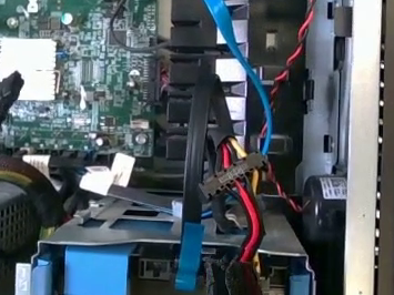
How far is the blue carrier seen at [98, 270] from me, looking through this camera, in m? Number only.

0.183

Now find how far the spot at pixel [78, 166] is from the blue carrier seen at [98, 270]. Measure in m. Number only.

0.097

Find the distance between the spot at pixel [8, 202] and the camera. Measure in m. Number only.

0.270

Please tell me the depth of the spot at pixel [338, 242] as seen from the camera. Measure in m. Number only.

0.176

